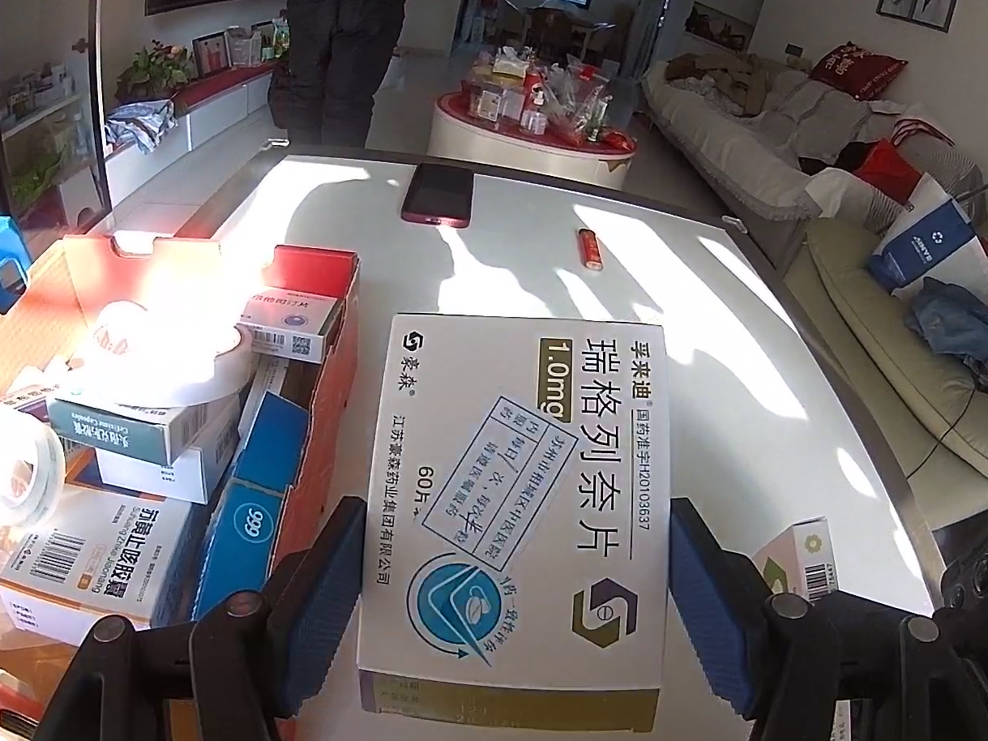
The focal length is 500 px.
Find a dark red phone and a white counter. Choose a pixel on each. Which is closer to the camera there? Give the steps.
Dark red phone: pixel (438, 195), depth ~ 53.7 cm
White counter: pixel (724, 333), depth ~ 47.2 cm
Depths: 47.2 < 53.7
Answer: white counter
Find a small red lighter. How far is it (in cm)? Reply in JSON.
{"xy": [588, 248], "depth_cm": 52.0}
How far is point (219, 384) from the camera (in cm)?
18.5
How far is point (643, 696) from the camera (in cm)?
8.7
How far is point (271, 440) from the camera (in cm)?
18.7
